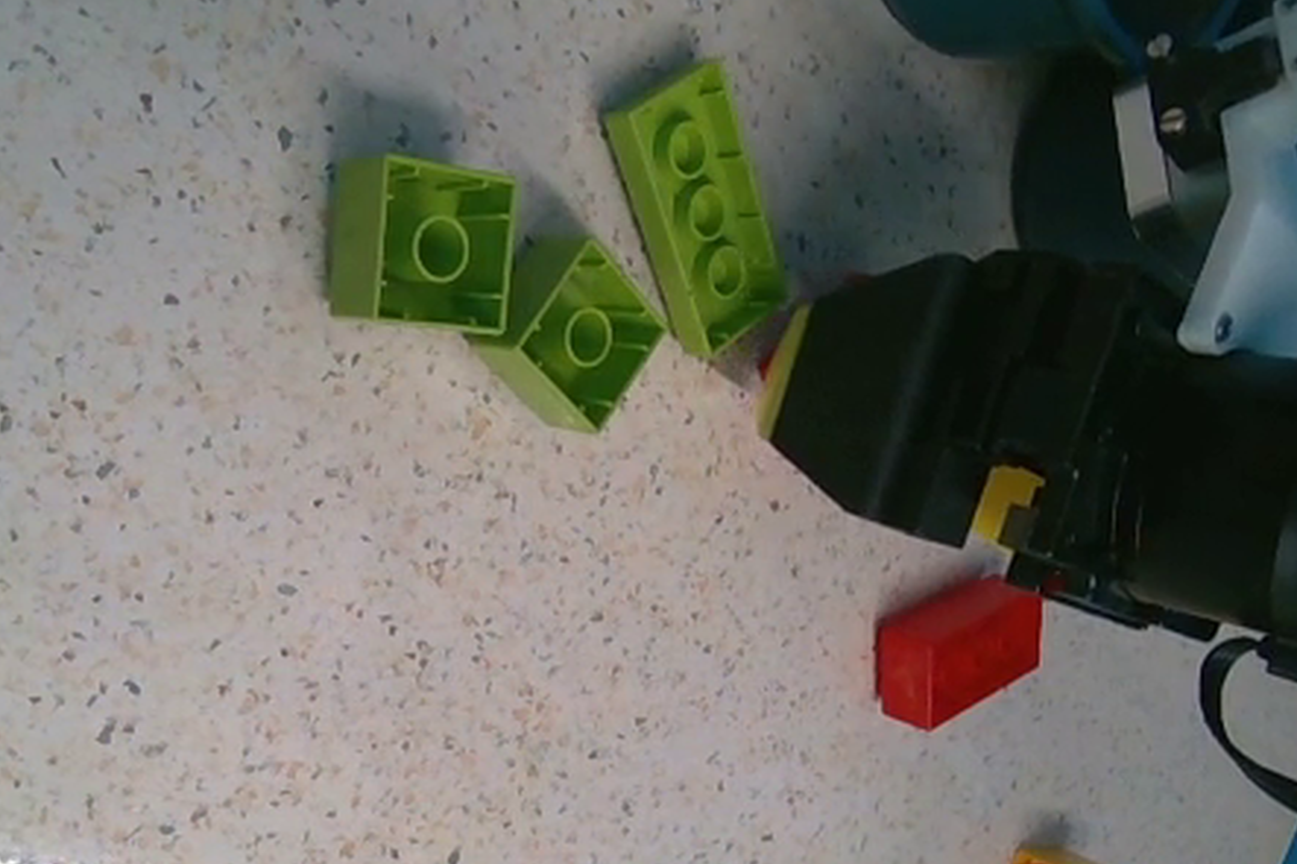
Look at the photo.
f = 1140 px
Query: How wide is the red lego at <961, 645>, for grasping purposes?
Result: The span of the red lego at <961, 645> from edge to edge is 0.037 m.
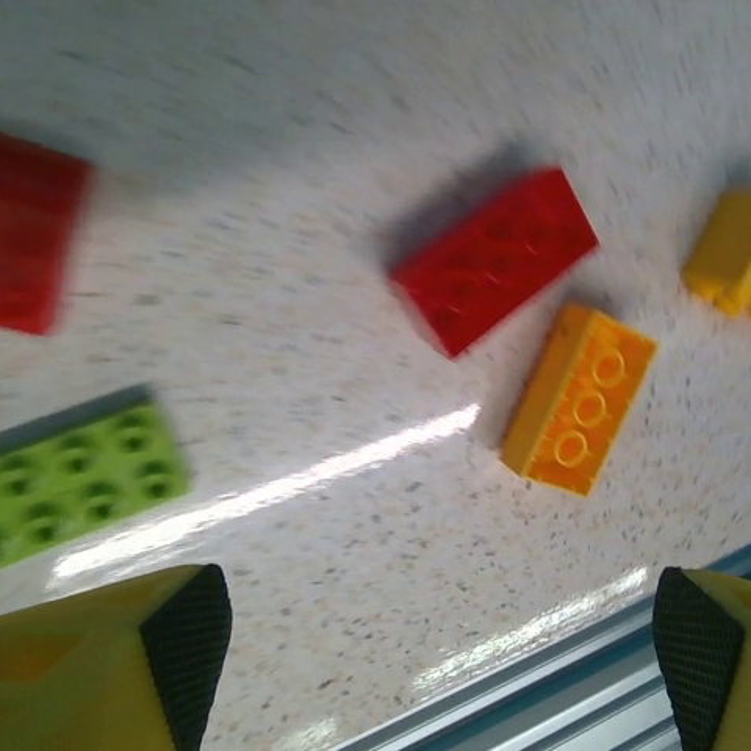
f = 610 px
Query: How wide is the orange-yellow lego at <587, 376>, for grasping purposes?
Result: The span of the orange-yellow lego at <587, 376> from edge to edge is 0.036 m.
